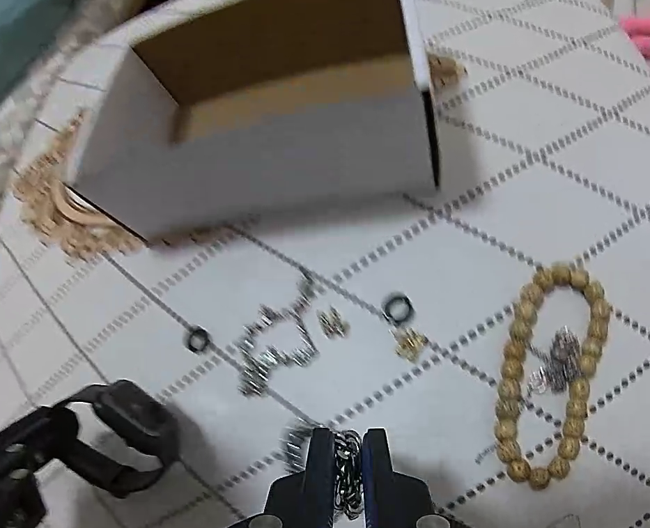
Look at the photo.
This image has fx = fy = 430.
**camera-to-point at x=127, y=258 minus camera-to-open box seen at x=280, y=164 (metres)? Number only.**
0.051

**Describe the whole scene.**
A table with a white cloth patterned with dotted crossing lines holds an open box and several small pieces of jewellery, including a beaded loop and dark rings. A black gripper at the bottom has a silver chain between its jaws. Another black device with a loop-shaped end is at the lower left.

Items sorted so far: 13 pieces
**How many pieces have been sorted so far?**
13 pieces

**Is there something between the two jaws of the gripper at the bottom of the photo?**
Yes, a metal chain.

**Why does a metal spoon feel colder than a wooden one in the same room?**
Metal conducts heat away from your hand faster than wood does.

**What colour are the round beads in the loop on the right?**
Light brown or tan

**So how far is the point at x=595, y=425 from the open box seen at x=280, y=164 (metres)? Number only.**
0.201

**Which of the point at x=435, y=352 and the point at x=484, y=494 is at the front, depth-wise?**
point at x=484, y=494

